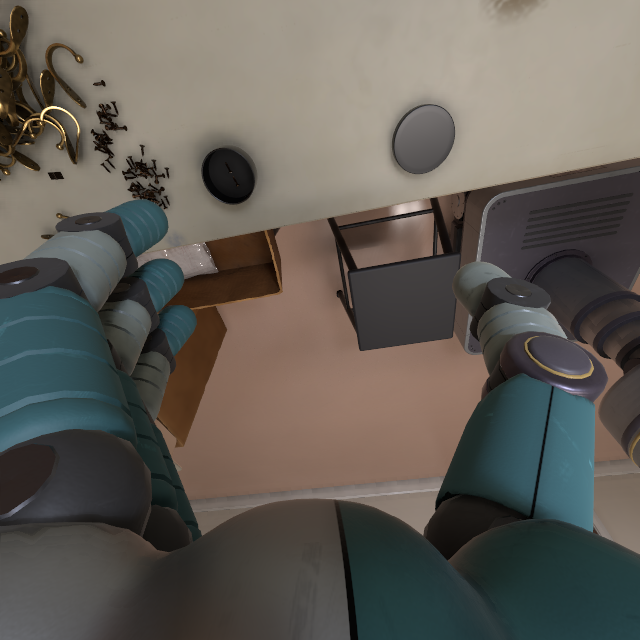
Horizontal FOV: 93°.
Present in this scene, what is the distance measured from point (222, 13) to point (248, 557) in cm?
40.1

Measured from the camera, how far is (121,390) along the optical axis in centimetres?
7.8

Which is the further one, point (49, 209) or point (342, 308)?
point (342, 308)

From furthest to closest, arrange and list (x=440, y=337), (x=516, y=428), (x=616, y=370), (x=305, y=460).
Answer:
1. (x=305, y=460)
2. (x=616, y=370)
3. (x=440, y=337)
4. (x=516, y=428)

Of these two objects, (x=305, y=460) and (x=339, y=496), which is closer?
(x=305, y=460)

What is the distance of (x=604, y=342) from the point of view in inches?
29.93

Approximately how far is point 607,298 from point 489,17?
2.581 ft

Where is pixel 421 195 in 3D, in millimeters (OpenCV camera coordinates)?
(127, -156, 377)

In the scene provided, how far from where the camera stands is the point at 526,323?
139mm

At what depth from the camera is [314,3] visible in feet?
0.90

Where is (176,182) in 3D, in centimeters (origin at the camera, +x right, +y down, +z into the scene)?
(-17.4, -16.7, 36.5)

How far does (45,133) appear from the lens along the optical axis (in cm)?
33.4

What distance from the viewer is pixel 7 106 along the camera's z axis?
0.972 feet

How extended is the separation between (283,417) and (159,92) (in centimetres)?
182.8

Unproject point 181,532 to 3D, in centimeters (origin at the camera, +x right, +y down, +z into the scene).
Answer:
(-3.7, 5.7, 8.1)

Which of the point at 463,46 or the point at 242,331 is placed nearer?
the point at 463,46

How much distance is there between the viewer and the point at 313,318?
4.720 ft

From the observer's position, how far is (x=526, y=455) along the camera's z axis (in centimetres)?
8.6

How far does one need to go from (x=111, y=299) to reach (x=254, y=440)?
7.011 ft

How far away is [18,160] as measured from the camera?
0.34 metres

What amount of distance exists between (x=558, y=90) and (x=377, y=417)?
1838mm

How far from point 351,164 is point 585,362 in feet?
1.05

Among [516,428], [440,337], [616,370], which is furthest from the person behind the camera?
[616,370]
